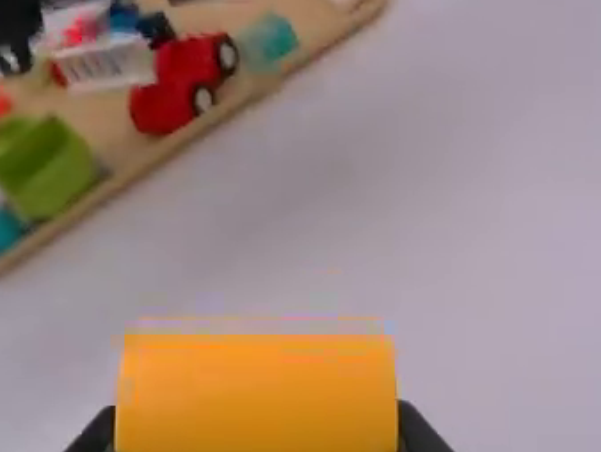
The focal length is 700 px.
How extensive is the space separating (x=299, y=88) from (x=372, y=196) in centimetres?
12.3

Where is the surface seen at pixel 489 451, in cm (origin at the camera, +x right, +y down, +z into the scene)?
(7.3, 8.7, 28.2)

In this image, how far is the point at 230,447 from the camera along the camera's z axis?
0.235 ft

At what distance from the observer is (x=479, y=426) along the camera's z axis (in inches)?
11.41

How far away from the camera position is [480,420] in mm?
290

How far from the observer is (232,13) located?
57.4cm

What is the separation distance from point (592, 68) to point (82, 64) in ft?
1.28

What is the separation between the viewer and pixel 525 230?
337 millimetres

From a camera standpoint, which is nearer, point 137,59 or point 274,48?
point 274,48

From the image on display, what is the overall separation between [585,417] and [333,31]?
0.31 m

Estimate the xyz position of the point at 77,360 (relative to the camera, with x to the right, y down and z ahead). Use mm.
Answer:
(-129, 77, 399)

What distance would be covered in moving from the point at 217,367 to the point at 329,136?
1.199 ft

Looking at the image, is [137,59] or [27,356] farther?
[137,59]

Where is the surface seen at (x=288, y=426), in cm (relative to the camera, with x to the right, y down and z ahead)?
(-0.1, 2.0, 7.2)

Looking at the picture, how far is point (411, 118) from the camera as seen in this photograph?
1.355ft

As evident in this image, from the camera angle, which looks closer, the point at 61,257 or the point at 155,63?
the point at 61,257

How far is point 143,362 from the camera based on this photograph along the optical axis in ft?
0.25

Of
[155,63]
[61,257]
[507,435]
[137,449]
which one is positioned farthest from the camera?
[155,63]

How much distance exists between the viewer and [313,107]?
1.496 feet

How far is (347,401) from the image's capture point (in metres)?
0.07

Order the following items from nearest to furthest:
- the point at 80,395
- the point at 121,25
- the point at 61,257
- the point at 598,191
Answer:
the point at 598,191
the point at 80,395
the point at 61,257
the point at 121,25

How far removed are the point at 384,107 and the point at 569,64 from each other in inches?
4.17

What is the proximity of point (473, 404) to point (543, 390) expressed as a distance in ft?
0.09
